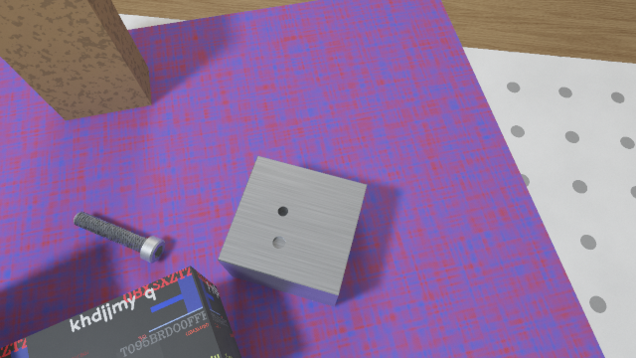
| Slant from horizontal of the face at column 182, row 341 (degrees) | 0 |
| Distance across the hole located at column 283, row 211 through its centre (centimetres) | 0.6 |
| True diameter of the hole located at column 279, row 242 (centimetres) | 0.7 |
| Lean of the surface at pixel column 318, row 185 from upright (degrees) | 90 |
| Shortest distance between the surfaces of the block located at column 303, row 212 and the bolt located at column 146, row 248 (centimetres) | 4.7 |
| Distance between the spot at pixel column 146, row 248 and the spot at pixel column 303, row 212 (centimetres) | 10.1 |
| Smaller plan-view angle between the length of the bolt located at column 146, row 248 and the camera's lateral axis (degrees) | 22 |
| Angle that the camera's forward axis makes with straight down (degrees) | 24 |
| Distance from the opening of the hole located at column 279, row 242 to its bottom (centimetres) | 0.3 |
